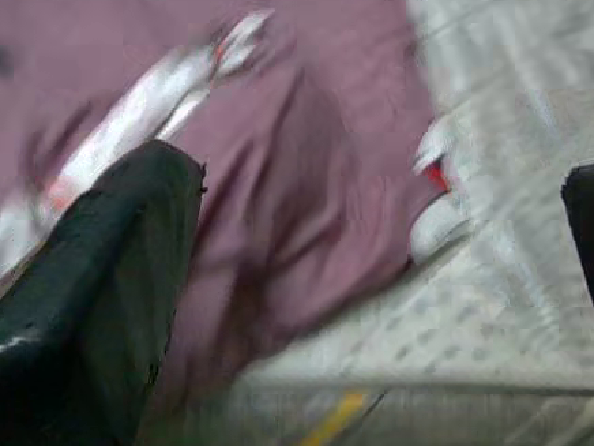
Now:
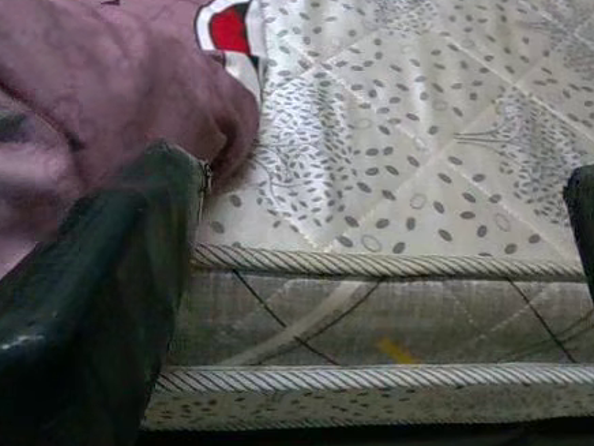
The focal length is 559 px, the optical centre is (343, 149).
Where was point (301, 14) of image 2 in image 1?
[480, 158]
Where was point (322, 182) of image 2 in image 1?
[546, 308]
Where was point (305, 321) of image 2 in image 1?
[560, 435]
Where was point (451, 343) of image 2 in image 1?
out of view
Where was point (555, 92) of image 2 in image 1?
out of view
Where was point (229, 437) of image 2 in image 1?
out of view
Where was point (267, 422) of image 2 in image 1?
out of view
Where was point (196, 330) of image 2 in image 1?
out of view
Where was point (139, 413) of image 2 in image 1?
on the gripper
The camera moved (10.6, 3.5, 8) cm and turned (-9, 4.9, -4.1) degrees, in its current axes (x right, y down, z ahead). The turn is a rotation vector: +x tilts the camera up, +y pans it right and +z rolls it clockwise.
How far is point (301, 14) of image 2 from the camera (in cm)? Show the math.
Same point in image 1: (480, 158)
Lens distortion: small
With the camera's turn undone = (480, 158) rotated by (9, -4.9, 4.1) degrees = (433, 78)
Shift in x = 433 - 301 = 132 px
Pixels from centre = 433 - 343 = 90 px
Depth = (focal length * move right - pixels from centre * move ahead) / shift = (559 * 10.6 - 90 * 8) / 132 = (5925.4 - 720) / 132 = 5205.4 / 132 = 39.4 cm
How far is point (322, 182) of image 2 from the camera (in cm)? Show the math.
Same point in image 1: (546, 308)
Lens distortion: small
With the camera's turn undone = (546, 308) rotated by (9, -4.9, 4.1) degrees = (480, 225)
Shift in x = 480 - 322 = 158 px
Pixels from centre = 480 - 343 = 137 px
Depth = (focal length * move right - pixels from centre * move ahead) / shift = (559 * 10.6 - 137 * 8) / 158 = (5925.4 - 1096) / 158 = 4829.4 / 158 = 30.6 cm
